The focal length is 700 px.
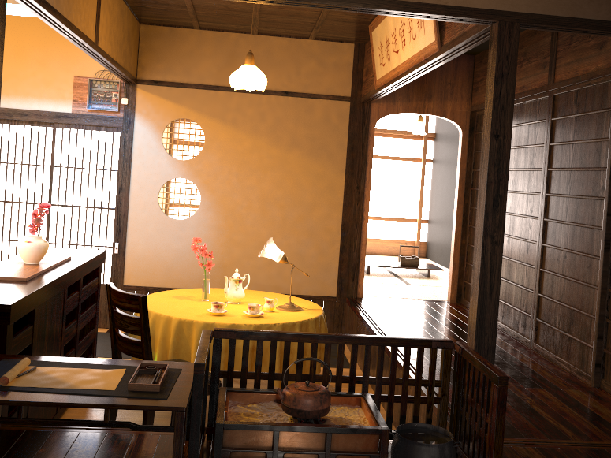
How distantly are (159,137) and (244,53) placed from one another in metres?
1.19

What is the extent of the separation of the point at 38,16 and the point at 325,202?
3.79 m

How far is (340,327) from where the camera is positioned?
724 centimetres

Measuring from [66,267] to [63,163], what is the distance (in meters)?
4.66

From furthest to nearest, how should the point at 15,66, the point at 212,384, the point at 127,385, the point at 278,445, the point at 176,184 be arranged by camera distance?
the point at 176,184 → the point at 15,66 → the point at 212,384 → the point at 127,385 → the point at 278,445

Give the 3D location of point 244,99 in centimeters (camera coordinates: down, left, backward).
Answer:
(-130, 61, -697)

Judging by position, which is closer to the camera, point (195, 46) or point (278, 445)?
point (278, 445)

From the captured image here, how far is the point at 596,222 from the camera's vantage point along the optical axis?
457cm

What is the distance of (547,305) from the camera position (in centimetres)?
524

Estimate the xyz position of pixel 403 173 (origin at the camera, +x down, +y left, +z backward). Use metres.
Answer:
(-1.25, -2.22, -15.77)

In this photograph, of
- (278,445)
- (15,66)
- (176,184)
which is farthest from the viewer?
(176,184)

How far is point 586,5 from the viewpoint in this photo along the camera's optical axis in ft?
10.6

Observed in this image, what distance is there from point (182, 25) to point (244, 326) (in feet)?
11.8

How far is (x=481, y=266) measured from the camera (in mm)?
3293

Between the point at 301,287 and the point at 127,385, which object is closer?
the point at 127,385

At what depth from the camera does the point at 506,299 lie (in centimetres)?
604

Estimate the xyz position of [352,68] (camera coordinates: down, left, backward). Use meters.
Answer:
(-1.63, -0.48, -7.03)

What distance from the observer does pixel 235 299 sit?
5.06m

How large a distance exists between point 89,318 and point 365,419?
2883mm

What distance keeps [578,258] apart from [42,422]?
11.9 ft

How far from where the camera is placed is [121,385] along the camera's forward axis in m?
2.80

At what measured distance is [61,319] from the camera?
4.28 metres

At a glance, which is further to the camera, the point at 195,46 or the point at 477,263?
the point at 195,46
